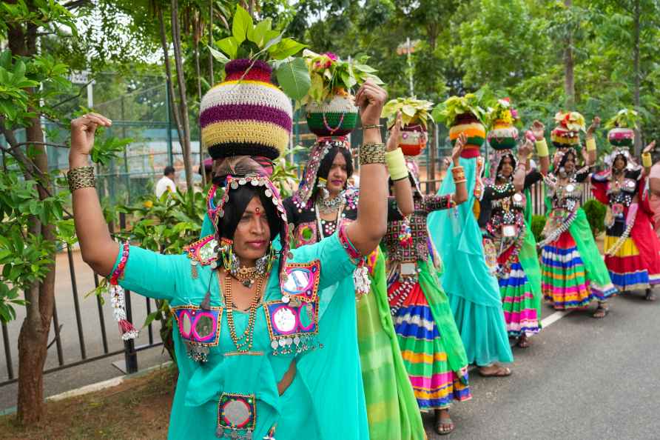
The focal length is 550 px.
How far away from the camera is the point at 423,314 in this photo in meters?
3.99

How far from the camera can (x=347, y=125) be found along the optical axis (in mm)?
3711

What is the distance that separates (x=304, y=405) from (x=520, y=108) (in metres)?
12.1

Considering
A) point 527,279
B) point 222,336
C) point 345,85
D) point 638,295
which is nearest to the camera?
point 222,336

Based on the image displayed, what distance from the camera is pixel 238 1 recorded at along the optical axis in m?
4.56

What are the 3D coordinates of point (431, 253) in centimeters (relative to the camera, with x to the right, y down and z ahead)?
(76, 25, 413)

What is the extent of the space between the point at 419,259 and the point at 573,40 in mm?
9615

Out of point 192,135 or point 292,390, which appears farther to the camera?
point 192,135

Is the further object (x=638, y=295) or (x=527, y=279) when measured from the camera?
(x=638, y=295)

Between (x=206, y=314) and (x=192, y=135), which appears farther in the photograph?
(x=192, y=135)

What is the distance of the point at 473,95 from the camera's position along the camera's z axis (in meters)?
4.91

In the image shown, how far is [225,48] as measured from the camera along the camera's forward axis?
88.8 inches

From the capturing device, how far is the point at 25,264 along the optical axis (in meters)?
2.71

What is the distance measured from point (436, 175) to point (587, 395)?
1693cm

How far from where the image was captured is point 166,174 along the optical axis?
10625mm

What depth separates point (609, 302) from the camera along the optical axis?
726cm

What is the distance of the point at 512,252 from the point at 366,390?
2959 mm

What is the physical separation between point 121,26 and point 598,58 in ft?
45.1

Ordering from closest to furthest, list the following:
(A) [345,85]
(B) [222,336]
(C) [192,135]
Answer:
(B) [222,336]
(A) [345,85]
(C) [192,135]

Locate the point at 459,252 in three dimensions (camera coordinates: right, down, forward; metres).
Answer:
(1.13, 0.28, 4.79)

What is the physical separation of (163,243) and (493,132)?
11.0ft

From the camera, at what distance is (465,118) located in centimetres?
486

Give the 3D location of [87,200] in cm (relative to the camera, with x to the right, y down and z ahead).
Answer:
(-84, -7, 191)
